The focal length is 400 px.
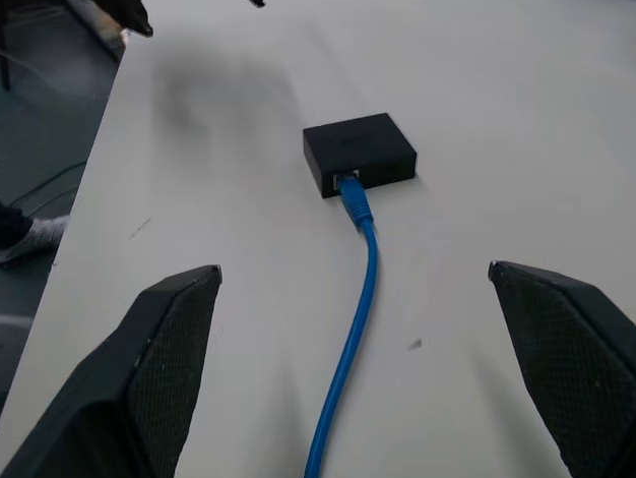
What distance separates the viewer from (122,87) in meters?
0.304

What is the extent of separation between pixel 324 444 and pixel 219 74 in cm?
27.8

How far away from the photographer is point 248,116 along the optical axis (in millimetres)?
271

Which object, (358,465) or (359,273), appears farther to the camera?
(359,273)

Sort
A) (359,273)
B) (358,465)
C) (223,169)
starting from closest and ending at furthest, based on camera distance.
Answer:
(358,465) → (359,273) → (223,169)

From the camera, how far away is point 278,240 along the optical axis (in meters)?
0.197

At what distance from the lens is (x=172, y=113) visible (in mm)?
278

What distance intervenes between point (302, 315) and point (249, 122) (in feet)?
0.504

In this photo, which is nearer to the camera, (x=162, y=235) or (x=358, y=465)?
(x=358, y=465)

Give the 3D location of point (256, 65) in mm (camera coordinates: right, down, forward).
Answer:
(-49, -138, 317)

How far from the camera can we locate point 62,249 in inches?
7.81

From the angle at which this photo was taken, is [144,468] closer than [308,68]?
Yes

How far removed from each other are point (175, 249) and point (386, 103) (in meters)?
0.171

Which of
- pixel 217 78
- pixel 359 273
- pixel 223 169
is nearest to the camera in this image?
pixel 359 273

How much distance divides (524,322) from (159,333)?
75mm

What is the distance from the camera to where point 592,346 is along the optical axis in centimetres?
6.5

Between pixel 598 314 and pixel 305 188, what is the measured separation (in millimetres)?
167

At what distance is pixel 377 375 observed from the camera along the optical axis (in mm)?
148

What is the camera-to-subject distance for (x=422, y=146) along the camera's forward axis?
24.1 centimetres

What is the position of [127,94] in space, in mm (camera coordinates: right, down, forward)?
(-143, -109, 298)

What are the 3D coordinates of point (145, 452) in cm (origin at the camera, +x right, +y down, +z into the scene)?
(-2.7, 3.3, 6.1)

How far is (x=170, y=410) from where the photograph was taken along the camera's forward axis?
0.226 ft

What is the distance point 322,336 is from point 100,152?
0.193m
